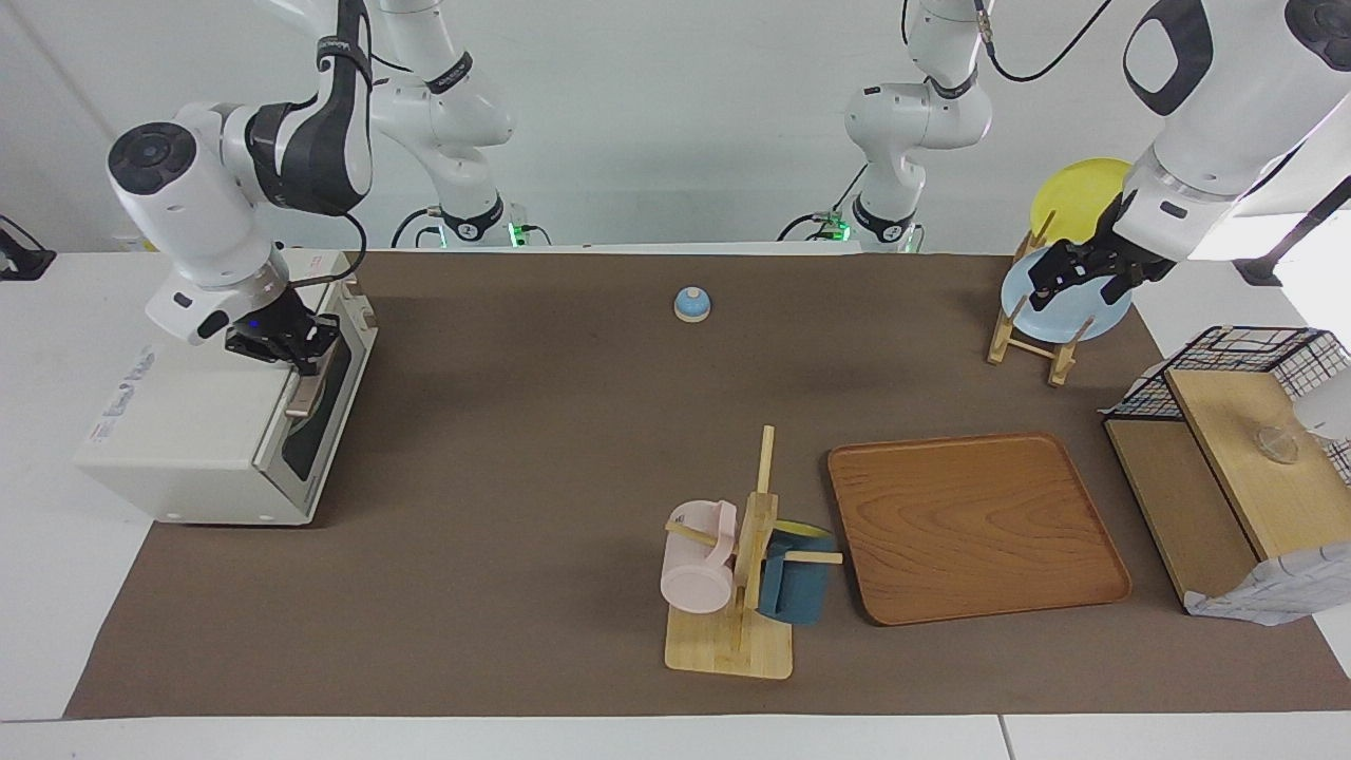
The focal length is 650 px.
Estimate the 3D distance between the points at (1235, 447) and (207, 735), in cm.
131.5
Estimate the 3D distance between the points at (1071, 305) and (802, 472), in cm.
53.6
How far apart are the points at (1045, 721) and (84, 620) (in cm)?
121.5
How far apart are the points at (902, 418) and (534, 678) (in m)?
0.66
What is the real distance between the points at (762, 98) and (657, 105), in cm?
27.1
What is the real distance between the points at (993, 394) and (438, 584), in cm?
89.9
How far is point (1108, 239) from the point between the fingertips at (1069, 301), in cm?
13.2
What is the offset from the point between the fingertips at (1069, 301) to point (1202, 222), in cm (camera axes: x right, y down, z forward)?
-1.0, -4.4, -20.8
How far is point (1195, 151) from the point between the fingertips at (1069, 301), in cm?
24.7
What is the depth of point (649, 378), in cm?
107.4
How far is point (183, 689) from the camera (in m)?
0.79
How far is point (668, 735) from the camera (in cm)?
77.1
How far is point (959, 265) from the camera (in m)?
1.24
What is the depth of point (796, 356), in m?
1.11
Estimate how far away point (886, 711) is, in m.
0.79
